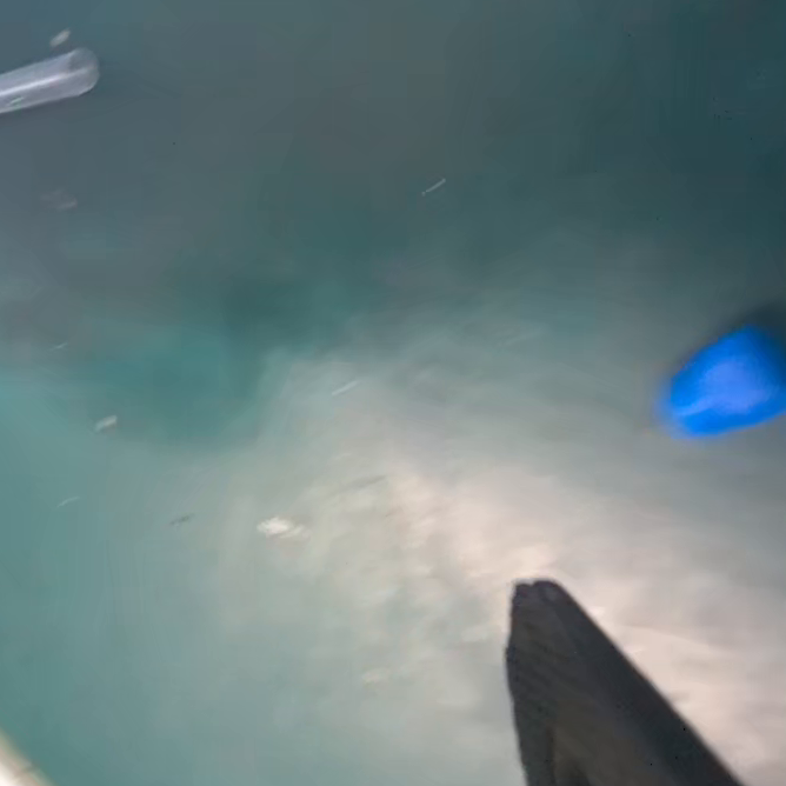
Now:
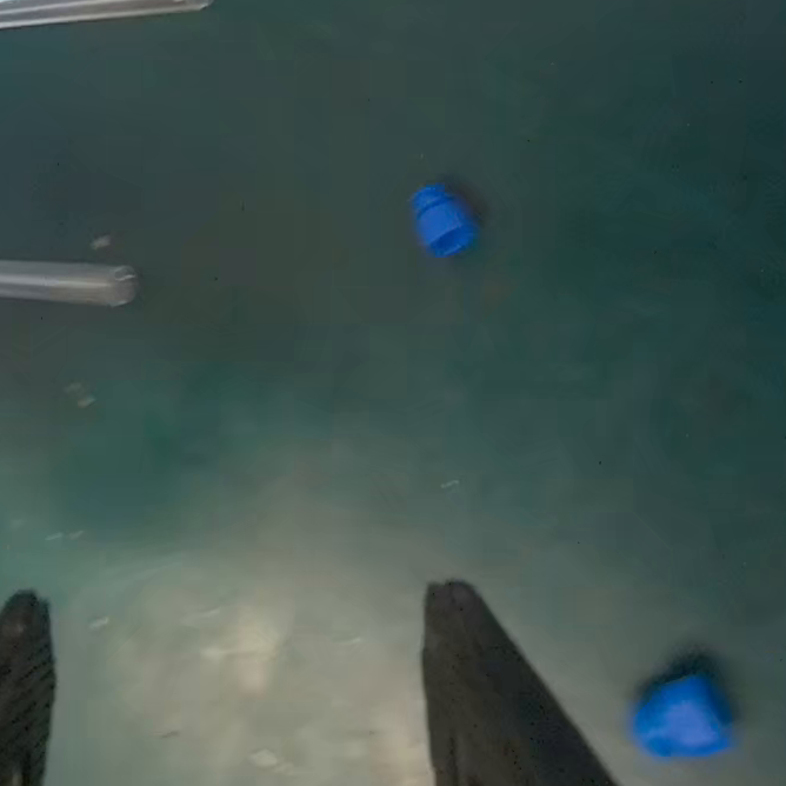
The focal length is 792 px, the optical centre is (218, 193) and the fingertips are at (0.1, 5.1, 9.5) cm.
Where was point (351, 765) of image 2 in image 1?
[361, 516]
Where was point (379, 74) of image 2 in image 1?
out of view
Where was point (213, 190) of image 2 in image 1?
out of view
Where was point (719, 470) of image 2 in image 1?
[759, 79]
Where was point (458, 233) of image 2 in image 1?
out of view
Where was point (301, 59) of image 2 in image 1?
out of view
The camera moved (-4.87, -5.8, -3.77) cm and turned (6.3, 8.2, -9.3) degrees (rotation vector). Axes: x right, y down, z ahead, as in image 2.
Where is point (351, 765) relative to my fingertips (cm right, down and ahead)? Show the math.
In image 1: (361, 516)
Lens distortion: small
Corrected for the turn = (361, 516) rotated by (-6.3, -8.2, 9.3) degrees = (188, 629)
Shift in x = 188 - 351 = -163 px
Pixels from centre = 188 - 218 = -30 px
Depth = (focal length · move right - pixels from centre · move ahead) / shift = (792 · (-4.87) - (-30) · (-3.77)) / (-163) = (-3857.04 - 113.1) / (-163) = -3970.14 / (-163) = 24.4 cm
Right of the camera ≈ 4.1 cm
Down from the camera ≈ 16.5 cm
From the fingertips = (right, down, depth) - fingertips = (4.1, 16.5, 24.4) - (0.1, 5.1, 9.5) = (4.0, 11.4, 14.9) cm
Between the fingers? no
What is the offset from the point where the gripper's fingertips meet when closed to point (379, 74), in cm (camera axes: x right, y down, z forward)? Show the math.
In image 1: out of view, so can't triangulate
Estimated depth ≈ 29.9 cm
Right of the camera ≈ 6.1 cm
Down from the camera ≈ -4.2 cm
From the fingertips = (right, down, depth) - fingertips = (6.1, -4.2, 29.9) - (0.1, 5.1, 9.5) = (6.0, -9.3, 20.4) cm
Between the fingers? no
